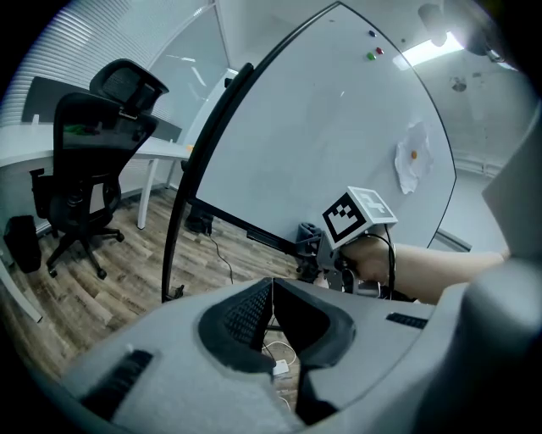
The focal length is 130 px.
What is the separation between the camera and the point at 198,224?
4.539 ft

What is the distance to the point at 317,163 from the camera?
0.878 feet

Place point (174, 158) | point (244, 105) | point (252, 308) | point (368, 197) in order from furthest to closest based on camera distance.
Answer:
1. point (174, 158)
2. point (244, 105)
3. point (368, 197)
4. point (252, 308)

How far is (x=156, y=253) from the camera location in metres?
0.853

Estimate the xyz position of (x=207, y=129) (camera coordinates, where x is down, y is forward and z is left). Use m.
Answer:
(-0.175, 0.207, 0.126)

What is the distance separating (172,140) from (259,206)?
2077 millimetres

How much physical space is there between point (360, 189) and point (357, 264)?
0.346 ft

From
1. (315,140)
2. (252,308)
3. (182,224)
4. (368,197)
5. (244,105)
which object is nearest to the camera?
(252,308)

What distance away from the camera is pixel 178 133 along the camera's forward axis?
1432mm

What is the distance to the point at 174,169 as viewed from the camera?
5.856 feet

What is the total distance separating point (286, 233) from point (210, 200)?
0.198 meters

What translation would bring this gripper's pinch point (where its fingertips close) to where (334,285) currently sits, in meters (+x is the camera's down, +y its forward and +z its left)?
(0.054, 0.067, -0.091)

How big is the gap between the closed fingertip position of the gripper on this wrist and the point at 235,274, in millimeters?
1256

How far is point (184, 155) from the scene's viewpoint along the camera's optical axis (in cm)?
111.3

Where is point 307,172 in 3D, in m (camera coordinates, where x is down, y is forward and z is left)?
(-0.102, 0.273, -0.081)

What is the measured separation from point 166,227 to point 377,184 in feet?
5.564

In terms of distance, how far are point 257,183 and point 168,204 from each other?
1.863m

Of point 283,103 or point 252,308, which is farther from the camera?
point 283,103

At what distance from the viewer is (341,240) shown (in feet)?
0.469

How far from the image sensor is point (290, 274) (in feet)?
5.421

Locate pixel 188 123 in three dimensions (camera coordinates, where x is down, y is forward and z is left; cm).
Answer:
(-152.6, 156.3, 134.3)

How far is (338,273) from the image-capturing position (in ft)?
0.563

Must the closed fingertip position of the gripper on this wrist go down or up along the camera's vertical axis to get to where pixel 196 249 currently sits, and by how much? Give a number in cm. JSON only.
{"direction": "down", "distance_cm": 27.4}

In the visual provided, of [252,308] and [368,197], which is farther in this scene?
[368,197]

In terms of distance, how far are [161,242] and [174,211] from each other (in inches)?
43.52

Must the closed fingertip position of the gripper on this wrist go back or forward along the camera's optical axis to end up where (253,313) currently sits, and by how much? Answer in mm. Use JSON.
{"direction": "back", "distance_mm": 34}

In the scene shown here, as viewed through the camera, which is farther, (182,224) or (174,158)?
(182,224)
